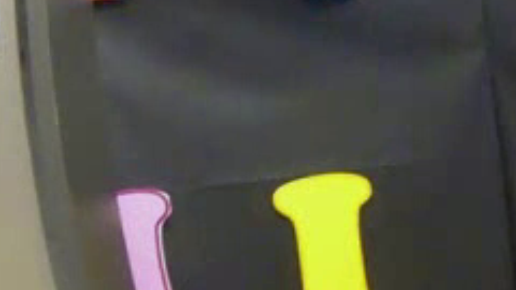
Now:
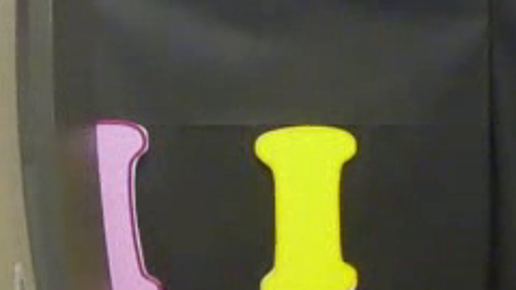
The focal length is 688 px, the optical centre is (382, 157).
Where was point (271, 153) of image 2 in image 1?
[290, 204]
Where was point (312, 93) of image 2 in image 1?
[323, 141]
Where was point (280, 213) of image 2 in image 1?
[305, 260]
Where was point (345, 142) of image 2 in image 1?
[359, 186]
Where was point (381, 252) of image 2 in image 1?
[406, 287]
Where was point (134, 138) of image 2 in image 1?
[156, 204]
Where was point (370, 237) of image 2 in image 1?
[394, 273]
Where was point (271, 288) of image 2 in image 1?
out of view
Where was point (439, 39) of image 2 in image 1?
[441, 73]
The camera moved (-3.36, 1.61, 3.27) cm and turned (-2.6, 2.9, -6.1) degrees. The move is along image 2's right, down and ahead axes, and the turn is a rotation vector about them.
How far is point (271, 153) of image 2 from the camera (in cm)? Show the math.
Same point in image 1: (290, 204)
Lens distortion: too large to triangulate
Estimated depth ≈ 103.1 cm
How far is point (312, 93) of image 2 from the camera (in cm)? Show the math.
Same point in image 1: (323, 141)
Lens distortion: too large to triangulate
Estimated depth ≈ 105.4 cm
